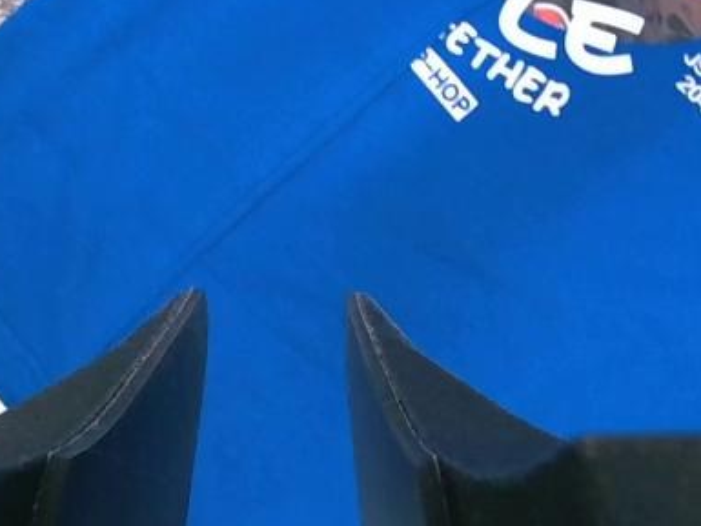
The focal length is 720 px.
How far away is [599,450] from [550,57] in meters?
0.298

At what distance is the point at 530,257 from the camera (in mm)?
312

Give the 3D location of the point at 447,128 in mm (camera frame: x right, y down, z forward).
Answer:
(41, -57, 304)

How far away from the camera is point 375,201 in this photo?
304 millimetres

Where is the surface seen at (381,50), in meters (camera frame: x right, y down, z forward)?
(0.013, -0.090, 0.298)

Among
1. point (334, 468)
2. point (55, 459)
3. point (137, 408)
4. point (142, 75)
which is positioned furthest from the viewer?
point (334, 468)

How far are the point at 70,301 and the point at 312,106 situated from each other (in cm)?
13.1

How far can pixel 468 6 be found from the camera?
0.984 ft

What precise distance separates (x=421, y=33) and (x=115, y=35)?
5.06 inches

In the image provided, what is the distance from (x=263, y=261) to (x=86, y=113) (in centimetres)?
9.7

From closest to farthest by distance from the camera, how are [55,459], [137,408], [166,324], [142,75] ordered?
[55,459]
[137,408]
[166,324]
[142,75]

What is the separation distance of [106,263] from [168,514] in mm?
204

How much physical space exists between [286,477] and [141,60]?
0.188 m

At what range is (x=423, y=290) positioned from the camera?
30.9 centimetres

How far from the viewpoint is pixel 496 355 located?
0.315 m

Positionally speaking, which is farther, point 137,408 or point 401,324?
point 401,324

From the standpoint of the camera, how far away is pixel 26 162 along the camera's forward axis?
28.7cm

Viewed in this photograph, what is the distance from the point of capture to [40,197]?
289 millimetres

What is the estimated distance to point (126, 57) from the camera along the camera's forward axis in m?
0.288

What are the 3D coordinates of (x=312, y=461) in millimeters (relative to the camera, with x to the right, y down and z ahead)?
(-17, 85, 312)

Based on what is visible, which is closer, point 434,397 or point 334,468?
point 434,397

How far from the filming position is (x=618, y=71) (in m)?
0.309

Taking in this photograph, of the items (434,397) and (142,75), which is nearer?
(434,397)
